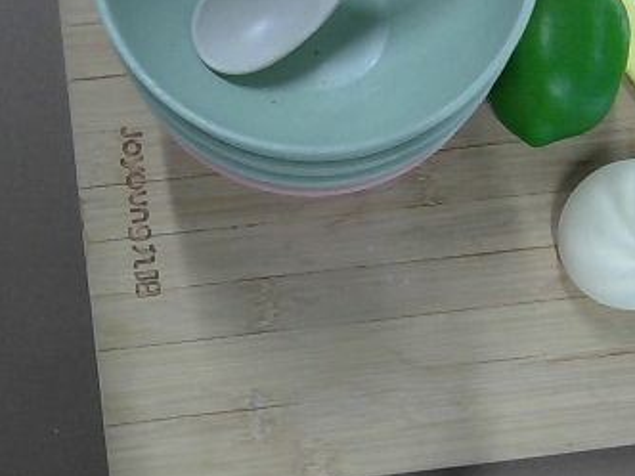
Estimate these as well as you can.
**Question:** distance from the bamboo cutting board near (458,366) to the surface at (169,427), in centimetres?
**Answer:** 12.1

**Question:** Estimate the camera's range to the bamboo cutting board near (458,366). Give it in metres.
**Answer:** 0.361

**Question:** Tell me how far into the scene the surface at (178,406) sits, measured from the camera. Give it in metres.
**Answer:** 0.357

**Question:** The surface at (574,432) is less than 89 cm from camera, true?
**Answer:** yep

